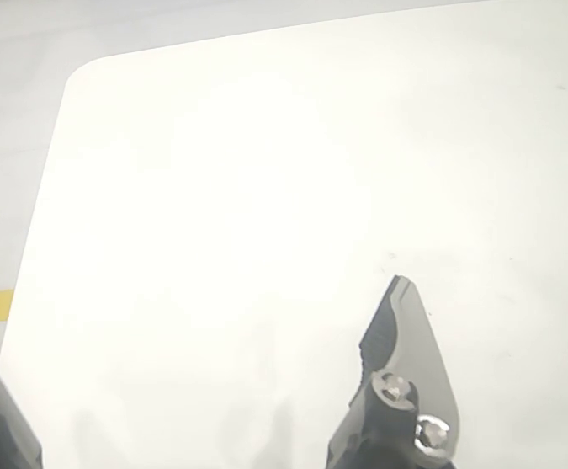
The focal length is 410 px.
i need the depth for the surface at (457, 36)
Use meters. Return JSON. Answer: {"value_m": 0.519}
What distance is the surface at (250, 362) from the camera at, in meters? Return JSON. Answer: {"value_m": 0.268}
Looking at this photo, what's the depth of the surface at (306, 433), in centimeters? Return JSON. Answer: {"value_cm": 24.4}
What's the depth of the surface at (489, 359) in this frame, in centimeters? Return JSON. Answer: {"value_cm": 28.1}
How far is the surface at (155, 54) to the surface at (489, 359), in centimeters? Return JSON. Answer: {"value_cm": 48.5}
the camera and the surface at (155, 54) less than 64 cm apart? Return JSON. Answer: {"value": true}
